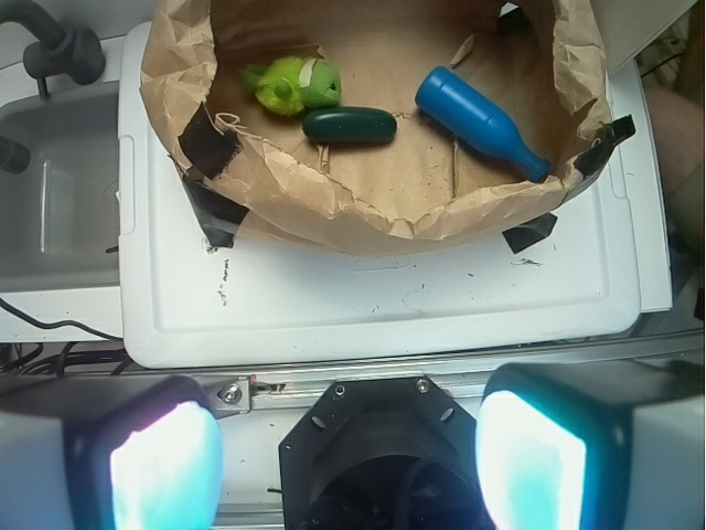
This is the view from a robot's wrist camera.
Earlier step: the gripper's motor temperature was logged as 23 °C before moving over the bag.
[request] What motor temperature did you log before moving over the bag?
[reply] The motor temperature I logged was 23 °C.
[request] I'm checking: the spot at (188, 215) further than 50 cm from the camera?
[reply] no
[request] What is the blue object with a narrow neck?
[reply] It is a blue bottle, which looks like a toy.
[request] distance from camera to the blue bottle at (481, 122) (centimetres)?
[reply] ~25.3 cm
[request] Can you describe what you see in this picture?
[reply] I see a brown paper bag patched with black tape, holding a green toy, a dark green rounded object and a blue bottle, with a grey sink to the left and my gripper at the bottom.
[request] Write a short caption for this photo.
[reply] Three colourful objects rest in an open brown paper bag above a white plastic surface.
